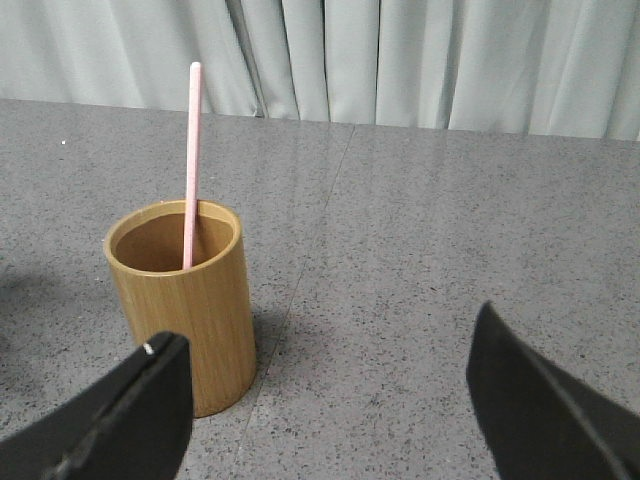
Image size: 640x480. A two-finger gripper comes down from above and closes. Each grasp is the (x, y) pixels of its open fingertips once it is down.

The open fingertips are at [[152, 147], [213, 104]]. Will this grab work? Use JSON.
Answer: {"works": true}

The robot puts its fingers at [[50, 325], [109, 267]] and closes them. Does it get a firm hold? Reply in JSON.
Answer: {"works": false, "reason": "finger_hits_object"}

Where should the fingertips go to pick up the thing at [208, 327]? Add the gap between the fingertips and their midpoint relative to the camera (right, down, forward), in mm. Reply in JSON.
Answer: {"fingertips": [[112, 320], [261, 280]], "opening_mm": 90, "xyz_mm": [-77, 43, 300]}

